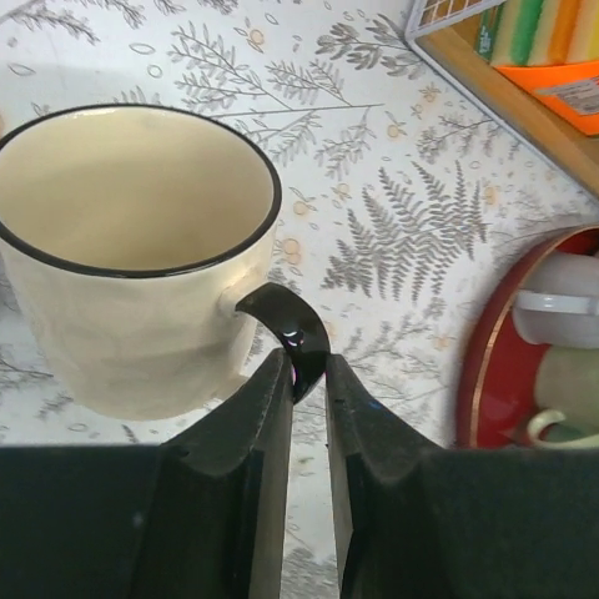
Operator: Roughly where is the cream mug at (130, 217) relative to the camera, in mm? Use x right, y forward, z up for the axes and give x, y, z.
Robot: [-69, 185, 33]
